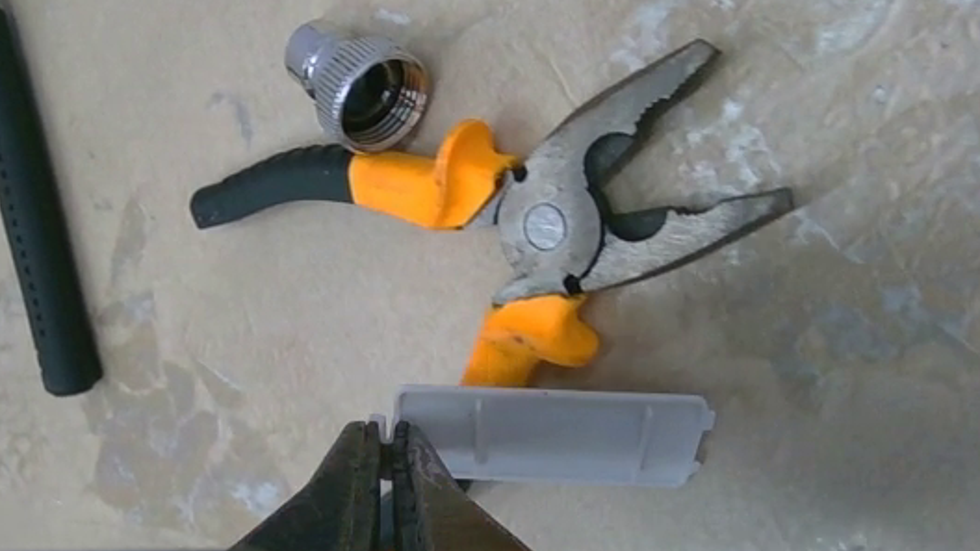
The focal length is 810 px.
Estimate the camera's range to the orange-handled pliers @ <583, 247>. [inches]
5.7 in

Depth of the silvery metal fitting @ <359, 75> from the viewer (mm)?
155 mm

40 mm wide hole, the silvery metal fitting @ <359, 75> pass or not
yes

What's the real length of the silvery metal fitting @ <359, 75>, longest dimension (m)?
0.032 m

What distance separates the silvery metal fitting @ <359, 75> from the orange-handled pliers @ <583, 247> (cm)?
5.4 cm

